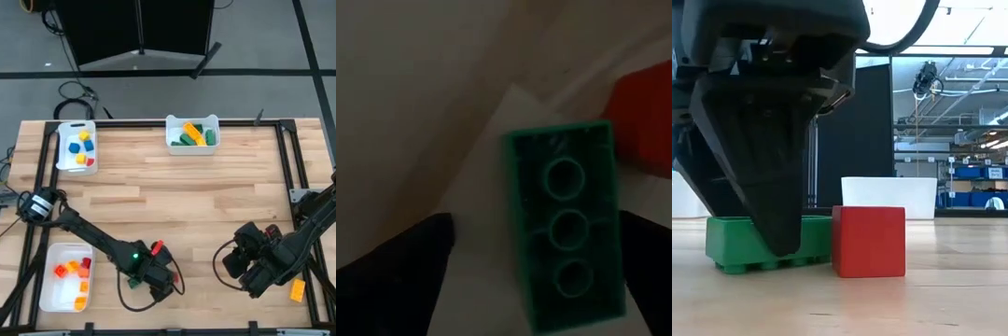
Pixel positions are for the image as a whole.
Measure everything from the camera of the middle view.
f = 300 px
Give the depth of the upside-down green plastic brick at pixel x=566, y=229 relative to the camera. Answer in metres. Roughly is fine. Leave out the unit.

0.09

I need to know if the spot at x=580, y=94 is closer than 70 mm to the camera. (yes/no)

no

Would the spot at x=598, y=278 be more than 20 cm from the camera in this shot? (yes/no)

no

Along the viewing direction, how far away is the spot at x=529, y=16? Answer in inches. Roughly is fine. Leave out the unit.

4

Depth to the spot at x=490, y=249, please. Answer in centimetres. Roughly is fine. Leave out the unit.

11

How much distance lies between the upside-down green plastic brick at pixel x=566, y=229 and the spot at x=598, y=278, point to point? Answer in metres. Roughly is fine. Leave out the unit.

0.02

